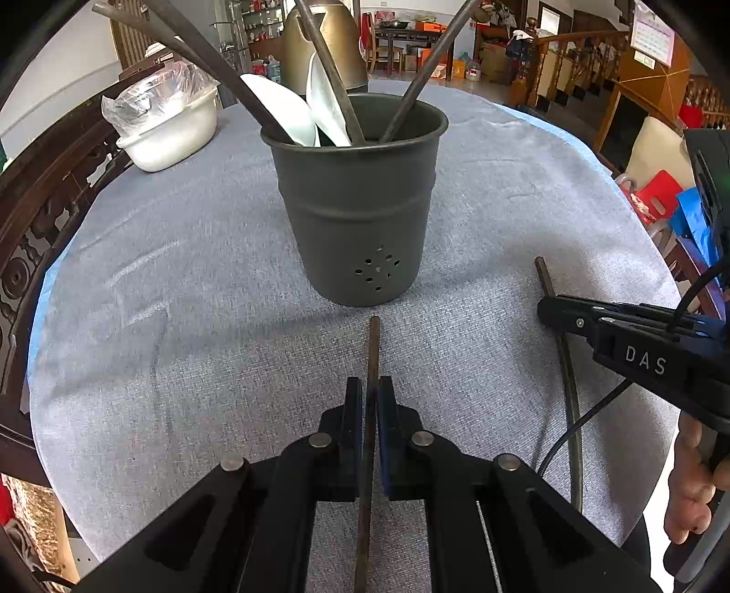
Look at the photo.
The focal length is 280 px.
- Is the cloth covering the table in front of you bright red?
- No, the cloth covering the table is grey.
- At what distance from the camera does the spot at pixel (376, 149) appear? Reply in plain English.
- The camera is 8.7 centimeters from the spot at pixel (376, 149).
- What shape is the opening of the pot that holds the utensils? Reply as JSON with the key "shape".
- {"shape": "round"}
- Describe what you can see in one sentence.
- A gripper is closed around a thin dark stick above a table covered in grey cloth, with another stick lying nearby, a dark pot of utensils, a white tub and a brass-coloured vessel on the table, a hand holding a gripper labelled DAS at the right, and a cluttered room behind.
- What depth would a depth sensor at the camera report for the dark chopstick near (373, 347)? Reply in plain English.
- Depth: 14.9 centimeters.
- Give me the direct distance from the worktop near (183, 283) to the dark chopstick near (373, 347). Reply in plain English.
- 15.1 centimeters or so.
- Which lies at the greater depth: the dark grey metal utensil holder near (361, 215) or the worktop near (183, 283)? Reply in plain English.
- The more distant is the worktop.
